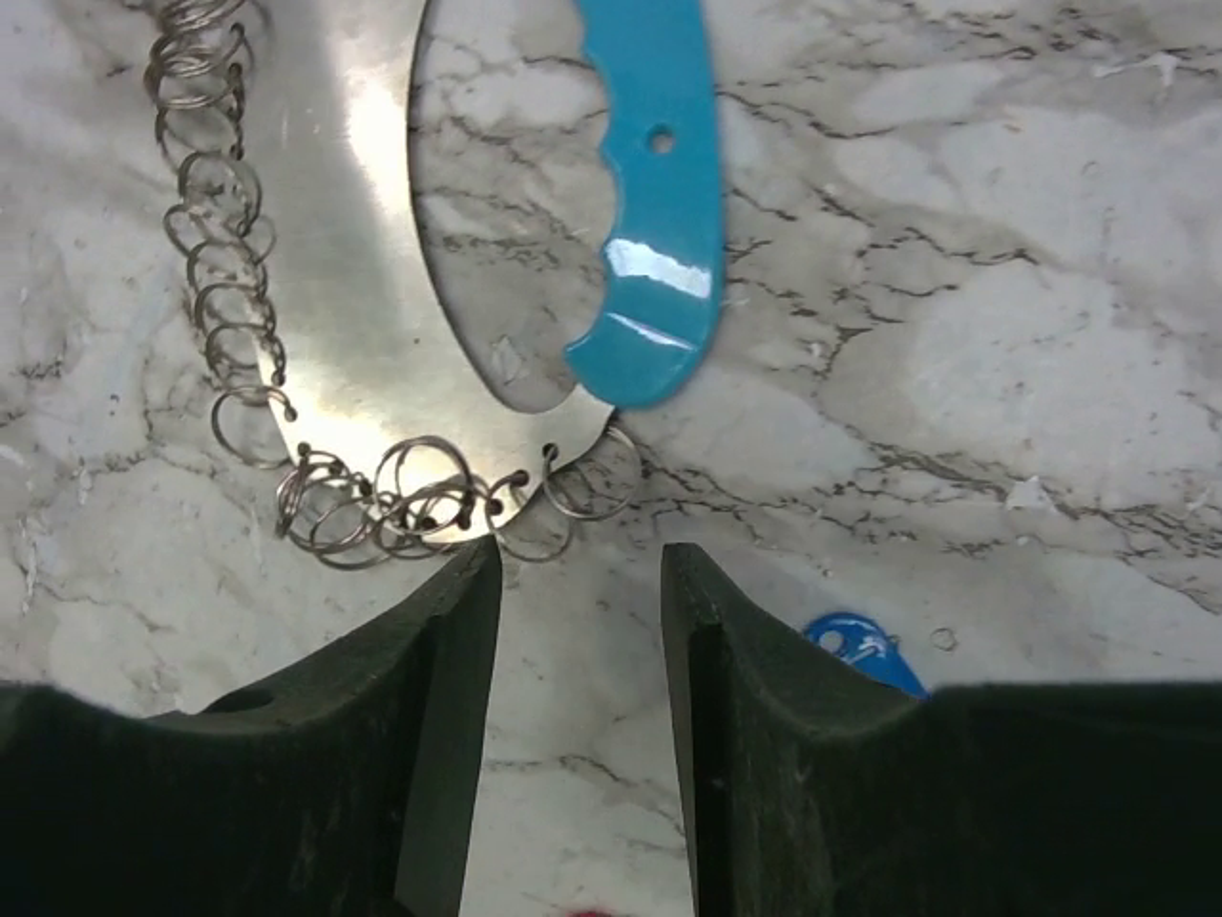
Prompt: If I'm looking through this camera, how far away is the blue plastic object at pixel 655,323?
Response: About 0.174 metres from the camera.

